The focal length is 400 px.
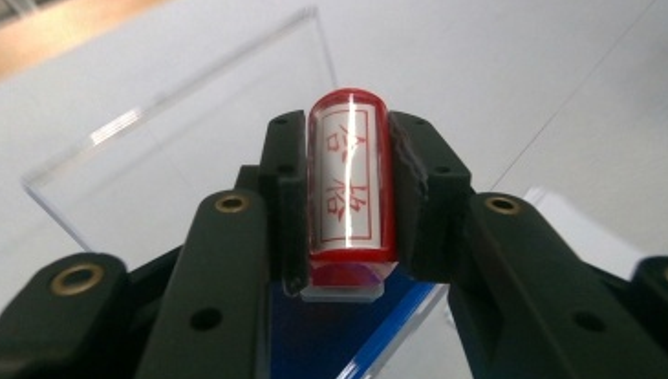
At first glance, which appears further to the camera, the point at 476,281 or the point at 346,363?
the point at 346,363

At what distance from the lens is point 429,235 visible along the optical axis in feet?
0.289

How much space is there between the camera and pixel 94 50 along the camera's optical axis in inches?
11.62

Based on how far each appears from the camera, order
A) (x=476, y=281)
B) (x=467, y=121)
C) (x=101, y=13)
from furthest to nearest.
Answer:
(x=101, y=13) → (x=467, y=121) → (x=476, y=281)

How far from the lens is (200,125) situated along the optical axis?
0.260 m

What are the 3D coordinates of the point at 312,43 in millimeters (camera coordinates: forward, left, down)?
(311, 17, -116)

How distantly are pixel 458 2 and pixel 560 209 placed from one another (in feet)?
0.694

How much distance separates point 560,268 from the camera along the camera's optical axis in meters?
0.064

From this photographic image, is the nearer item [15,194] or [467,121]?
[15,194]

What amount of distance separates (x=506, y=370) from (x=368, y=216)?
0.044m

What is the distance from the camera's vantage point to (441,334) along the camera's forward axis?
0.197 m

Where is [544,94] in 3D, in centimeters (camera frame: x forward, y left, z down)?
(29.5, -15.4, -7.0)

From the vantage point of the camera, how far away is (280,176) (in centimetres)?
8.3

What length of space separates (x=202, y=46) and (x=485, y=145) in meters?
0.222

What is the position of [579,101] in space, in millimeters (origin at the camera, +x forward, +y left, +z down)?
(293, -178, -64)

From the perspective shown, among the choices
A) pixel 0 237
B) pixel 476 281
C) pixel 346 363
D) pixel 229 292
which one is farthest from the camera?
pixel 0 237

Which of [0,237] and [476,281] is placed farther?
[0,237]

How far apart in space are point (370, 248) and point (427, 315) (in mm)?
123

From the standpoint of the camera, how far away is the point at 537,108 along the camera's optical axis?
11.25 inches

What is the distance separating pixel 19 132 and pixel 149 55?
102 mm

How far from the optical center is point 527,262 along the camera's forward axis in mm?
64

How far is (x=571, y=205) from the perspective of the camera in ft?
0.796

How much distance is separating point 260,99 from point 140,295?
22.1 cm
